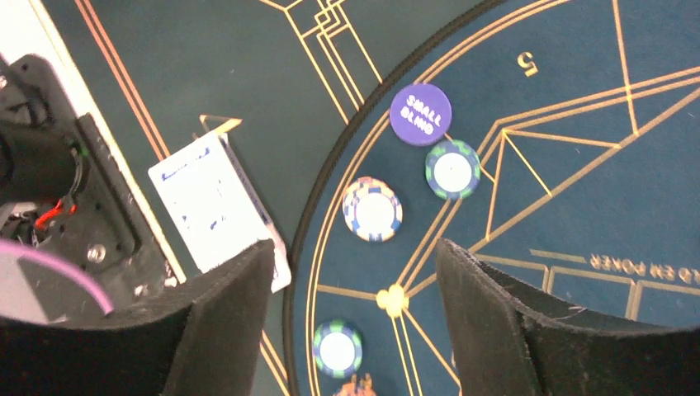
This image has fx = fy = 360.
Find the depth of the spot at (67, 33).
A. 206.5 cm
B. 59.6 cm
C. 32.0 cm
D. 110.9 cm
C
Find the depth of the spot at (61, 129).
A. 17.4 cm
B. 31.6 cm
B
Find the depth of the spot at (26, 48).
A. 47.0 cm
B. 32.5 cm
B
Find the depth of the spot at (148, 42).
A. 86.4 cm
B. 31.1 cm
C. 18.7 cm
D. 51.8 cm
B
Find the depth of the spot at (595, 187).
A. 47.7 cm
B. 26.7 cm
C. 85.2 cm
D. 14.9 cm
B
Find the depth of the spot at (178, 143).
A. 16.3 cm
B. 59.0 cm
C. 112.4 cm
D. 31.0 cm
D
